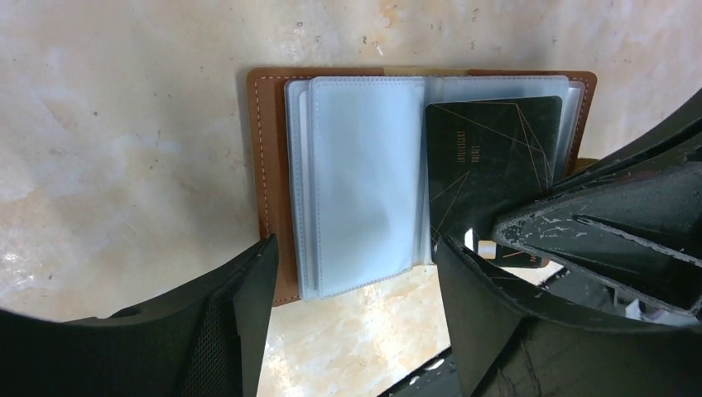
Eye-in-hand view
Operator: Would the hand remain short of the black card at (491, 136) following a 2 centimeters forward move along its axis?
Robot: yes
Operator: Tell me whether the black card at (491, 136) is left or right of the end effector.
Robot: right
